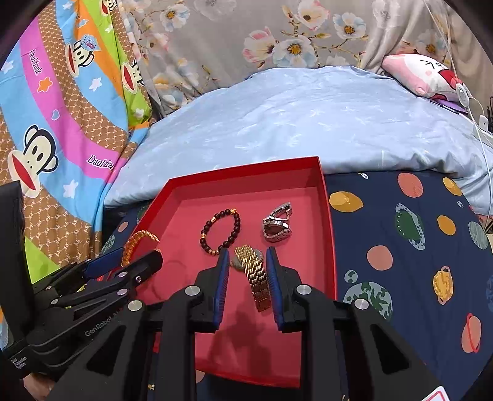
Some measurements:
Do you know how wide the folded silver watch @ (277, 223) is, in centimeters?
3.1
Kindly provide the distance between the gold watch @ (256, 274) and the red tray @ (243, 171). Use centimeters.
17.4
